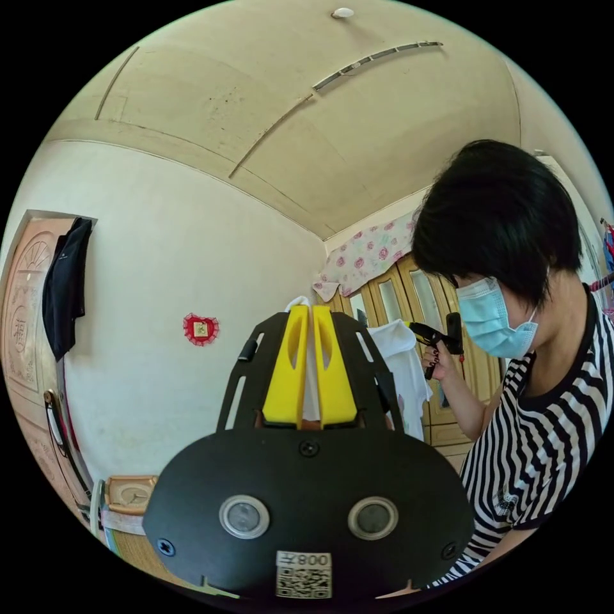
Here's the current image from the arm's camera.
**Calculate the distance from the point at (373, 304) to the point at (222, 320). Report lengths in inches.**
82.8

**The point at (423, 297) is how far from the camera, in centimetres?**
224.2

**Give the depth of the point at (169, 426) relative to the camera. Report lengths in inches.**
42.0

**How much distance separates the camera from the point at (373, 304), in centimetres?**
265.2

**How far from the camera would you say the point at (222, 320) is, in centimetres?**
179.4

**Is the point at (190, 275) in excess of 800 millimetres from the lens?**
Yes

